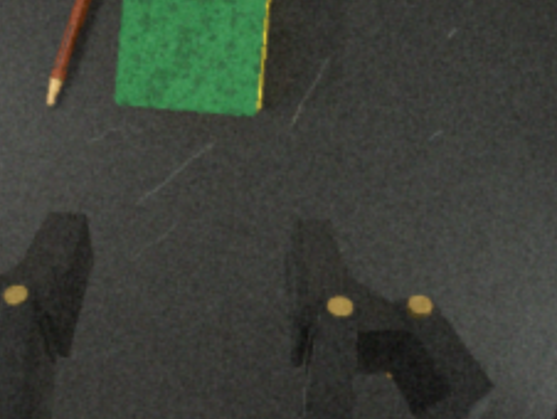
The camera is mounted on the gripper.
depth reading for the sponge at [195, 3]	22.3cm
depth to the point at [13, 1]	25.7cm
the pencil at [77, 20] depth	25.3cm
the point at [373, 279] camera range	28.9cm
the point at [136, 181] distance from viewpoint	27.8cm
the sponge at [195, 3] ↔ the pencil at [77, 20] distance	7.1cm
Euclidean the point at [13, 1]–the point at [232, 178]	14.8cm
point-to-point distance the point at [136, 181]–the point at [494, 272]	19.2cm
